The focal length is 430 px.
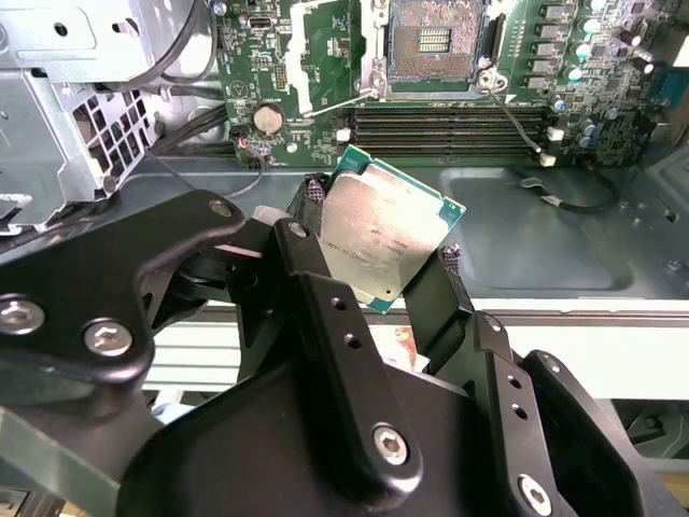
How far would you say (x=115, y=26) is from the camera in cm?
19.7

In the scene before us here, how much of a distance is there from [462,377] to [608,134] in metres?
0.284

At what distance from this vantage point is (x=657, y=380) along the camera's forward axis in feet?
0.812

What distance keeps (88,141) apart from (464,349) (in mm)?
244

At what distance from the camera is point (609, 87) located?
28.3 centimetres

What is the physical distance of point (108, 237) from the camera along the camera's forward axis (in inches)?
3.25

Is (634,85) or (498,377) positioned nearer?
(498,377)

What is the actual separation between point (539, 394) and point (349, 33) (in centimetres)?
24.4

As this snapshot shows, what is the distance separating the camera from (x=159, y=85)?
0.309m

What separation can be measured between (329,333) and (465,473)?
0.034 metres

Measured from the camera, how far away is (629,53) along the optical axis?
0.271 meters

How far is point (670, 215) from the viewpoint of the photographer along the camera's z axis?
0.248 m

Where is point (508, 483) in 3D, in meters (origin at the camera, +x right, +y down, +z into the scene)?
(0.027, 0.037, 0.068)

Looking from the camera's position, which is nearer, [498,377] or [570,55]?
[498,377]

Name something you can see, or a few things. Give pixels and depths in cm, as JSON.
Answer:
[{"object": "green motherboard", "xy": [324, 55], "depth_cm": 27.9}, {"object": "cpu", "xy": [387, 231], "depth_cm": 14.9}]

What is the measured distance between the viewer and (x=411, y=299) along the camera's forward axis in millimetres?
157

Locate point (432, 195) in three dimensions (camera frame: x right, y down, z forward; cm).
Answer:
(3.0, -2.0, 14.3)

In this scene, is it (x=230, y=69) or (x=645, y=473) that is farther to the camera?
(x=230, y=69)
